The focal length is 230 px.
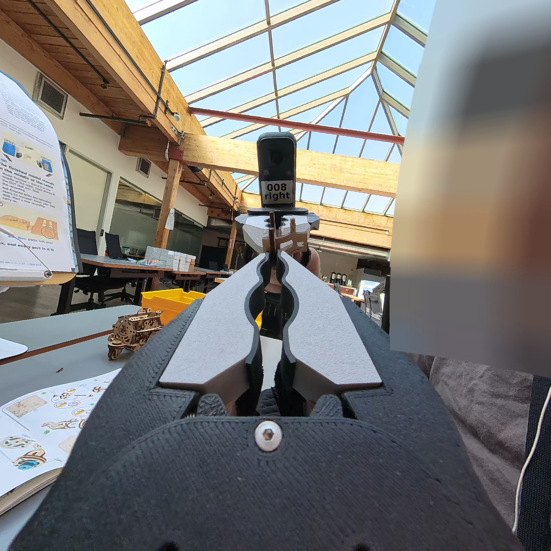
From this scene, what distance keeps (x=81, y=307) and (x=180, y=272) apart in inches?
46.55

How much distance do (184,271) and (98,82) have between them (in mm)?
3397

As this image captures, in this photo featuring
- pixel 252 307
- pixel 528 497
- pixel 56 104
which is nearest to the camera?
pixel 252 307

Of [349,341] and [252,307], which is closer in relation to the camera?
[349,341]

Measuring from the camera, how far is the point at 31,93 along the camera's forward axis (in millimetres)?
3245

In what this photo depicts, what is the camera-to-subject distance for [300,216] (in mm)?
240

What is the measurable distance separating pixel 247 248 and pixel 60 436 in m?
0.276

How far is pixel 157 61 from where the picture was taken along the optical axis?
12.143 feet

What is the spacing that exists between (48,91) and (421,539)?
5.555m

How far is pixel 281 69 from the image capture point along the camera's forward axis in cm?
479.3

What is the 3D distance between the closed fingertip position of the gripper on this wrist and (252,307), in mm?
62

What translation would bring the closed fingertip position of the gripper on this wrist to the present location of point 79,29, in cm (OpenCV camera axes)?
(-213.9, -268.1, 237.6)

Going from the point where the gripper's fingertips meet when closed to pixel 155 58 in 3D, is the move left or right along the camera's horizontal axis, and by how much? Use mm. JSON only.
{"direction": "left", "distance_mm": 1897}

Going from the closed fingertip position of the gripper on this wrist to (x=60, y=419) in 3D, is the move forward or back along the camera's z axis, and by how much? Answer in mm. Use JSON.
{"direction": "forward", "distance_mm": 107}

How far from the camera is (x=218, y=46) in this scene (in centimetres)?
398.1

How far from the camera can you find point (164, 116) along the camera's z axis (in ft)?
13.477

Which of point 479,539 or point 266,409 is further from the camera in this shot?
point 266,409

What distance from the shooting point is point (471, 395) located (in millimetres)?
264

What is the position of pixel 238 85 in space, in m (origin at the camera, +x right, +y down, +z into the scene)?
(-0.778, -4.036, 4.915)

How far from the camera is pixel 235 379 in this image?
2.72 inches

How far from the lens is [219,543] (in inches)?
1.48

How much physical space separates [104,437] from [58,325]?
667mm

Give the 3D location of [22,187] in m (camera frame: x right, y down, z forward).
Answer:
(-0.415, -0.144, 0.380)

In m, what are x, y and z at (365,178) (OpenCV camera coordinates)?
(1.695, -1.825, 4.370)

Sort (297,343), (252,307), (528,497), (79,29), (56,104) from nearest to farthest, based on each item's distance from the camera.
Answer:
(297,343) < (252,307) < (528,497) < (79,29) < (56,104)

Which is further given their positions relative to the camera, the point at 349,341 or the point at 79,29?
the point at 79,29

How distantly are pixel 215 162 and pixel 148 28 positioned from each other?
2002 mm
